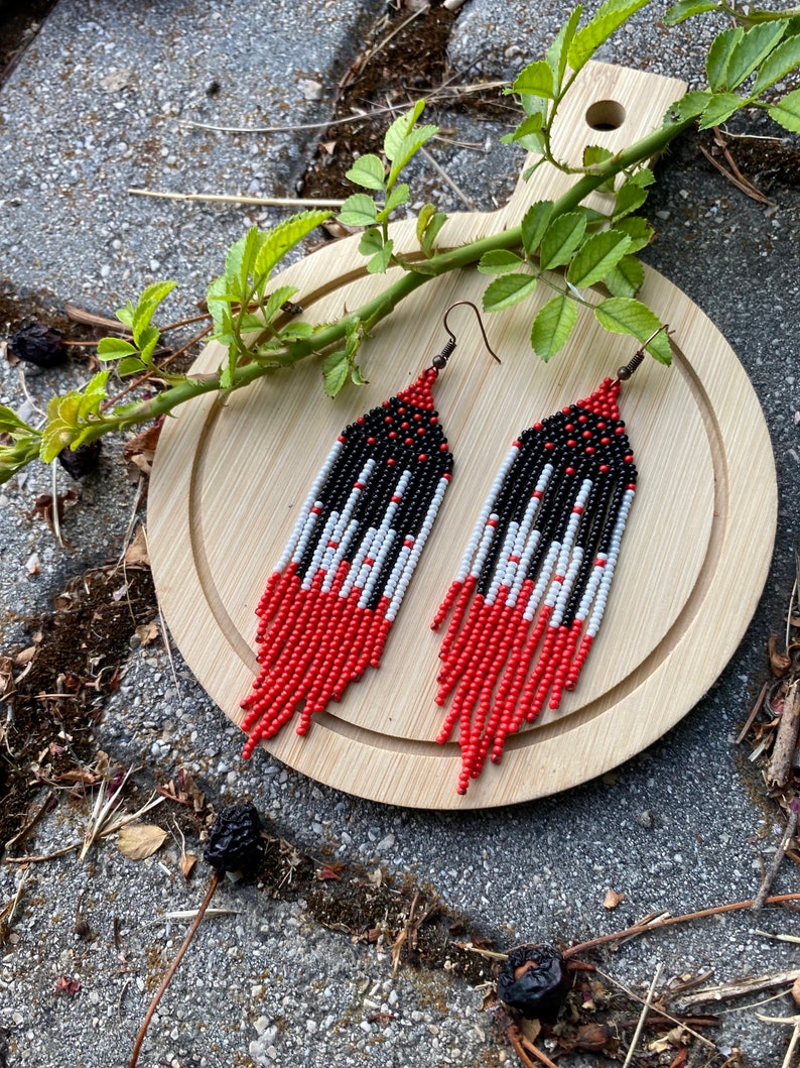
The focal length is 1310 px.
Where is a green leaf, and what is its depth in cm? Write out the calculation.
Location: (634, 324)
Opposite edges: (603, 302), (671, 350)
Apparent size = √((671 − 603)² + (350 − 302)²) = 83 px
Real size ≈ 2.0 cm
Distance from the camera = focal length × real size ÷ apparent size = 1310 × 2.0 ÷ 83 = 31.6 cm
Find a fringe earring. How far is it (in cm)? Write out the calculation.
Location: (537, 575)
Opposite edges: (459, 793), (661, 328)
Apparent size = √((661 − 459)² + (793 − 328)²) = 507 px
Real size ≈ 12.6 cm
Distance from the camera = focal length × real size ÷ apparent size = 1310 × 12.6 ÷ 507 = 32.6 cm
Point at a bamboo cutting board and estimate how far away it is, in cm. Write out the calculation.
Location: (480, 417)
Opposite edges: (192, 668), (737, 363)
Apparent size = √((737 − 192)² + (668 − 363)²) = 625 px
Real size ≈ 15.7 cm
Distance from the camera = focal length × real size ÷ apparent size = 1310 × 15.7 ÷ 625 = 32.9 cm
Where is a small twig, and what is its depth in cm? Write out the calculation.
Location: (241, 200)
Opposite edges: (128, 192), (342, 204)
Apparent size = √((342 − 128)² + (204 − 192)²) = 214 px
Real size ≈ 6.1 cm
Distance from the camera = focal length × real size ÷ apparent size = 1310 × 6.1 ÷ 214 = 37.3 cm
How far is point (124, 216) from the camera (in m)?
0.38
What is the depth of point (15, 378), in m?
0.37
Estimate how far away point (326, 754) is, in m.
0.32
